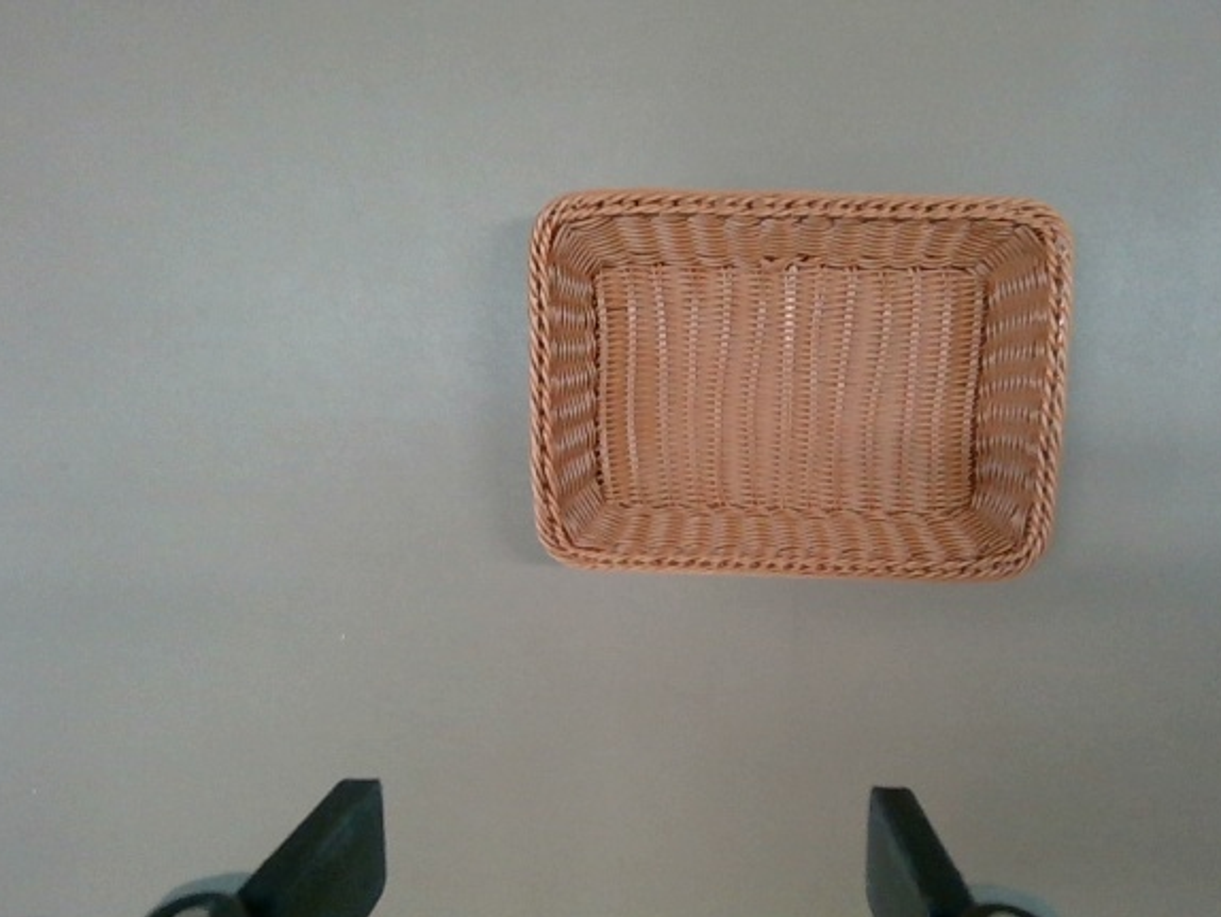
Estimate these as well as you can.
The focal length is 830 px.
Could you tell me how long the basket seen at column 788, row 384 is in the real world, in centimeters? Approximately 34.4 centimeters
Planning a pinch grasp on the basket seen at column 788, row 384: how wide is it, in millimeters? Approximately 244 millimeters
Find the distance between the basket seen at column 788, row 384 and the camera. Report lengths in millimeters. Approximately 593 millimeters
